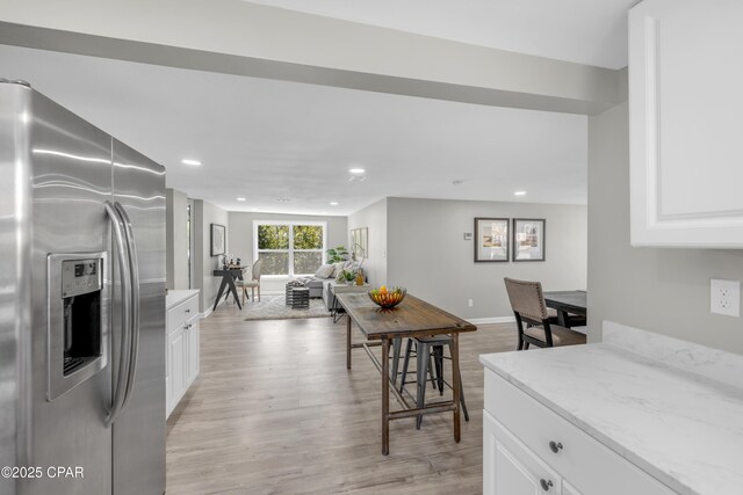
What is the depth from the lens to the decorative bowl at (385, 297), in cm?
267.6
